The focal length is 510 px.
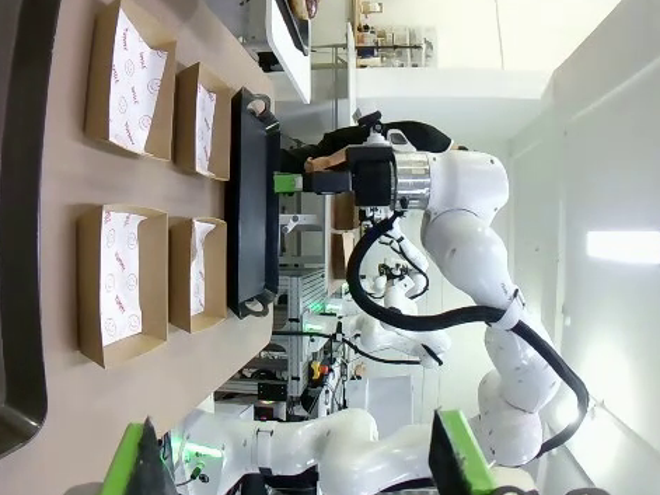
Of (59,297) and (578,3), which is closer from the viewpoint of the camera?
(59,297)

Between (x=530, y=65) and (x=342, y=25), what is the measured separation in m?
1.77

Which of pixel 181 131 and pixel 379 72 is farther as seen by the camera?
pixel 379 72

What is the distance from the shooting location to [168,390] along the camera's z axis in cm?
61.1

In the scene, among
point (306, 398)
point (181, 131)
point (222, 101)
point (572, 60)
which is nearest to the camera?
point (181, 131)

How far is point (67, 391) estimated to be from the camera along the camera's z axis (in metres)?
0.39

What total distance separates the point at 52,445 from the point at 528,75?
4695mm

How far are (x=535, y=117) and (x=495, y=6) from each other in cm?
109.9

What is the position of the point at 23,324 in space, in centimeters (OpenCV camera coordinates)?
(-21.9, 5.4, 31.5)

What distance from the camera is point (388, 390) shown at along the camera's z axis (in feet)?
9.08

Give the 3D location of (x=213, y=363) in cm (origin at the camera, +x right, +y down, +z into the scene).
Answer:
(-18.6, 18.7, 78.9)

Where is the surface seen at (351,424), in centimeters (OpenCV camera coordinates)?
(4.5, 36.2, 100.3)

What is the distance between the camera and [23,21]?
1.011 ft

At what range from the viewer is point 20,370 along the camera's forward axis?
1.031 feet

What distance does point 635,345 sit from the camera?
8.423ft

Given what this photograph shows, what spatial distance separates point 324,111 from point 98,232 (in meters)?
4.15

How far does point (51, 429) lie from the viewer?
36.1cm

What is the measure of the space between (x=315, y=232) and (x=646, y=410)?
2.13m

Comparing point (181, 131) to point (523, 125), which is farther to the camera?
point (523, 125)

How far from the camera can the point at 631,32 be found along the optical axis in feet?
8.22

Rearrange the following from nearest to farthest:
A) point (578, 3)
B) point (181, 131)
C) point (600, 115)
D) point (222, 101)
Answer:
1. point (181, 131)
2. point (222, 101)
3. point (600, 115)
4. point (578, 3)

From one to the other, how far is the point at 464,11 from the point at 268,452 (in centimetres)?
445.4

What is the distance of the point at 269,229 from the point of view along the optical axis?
1.04 m
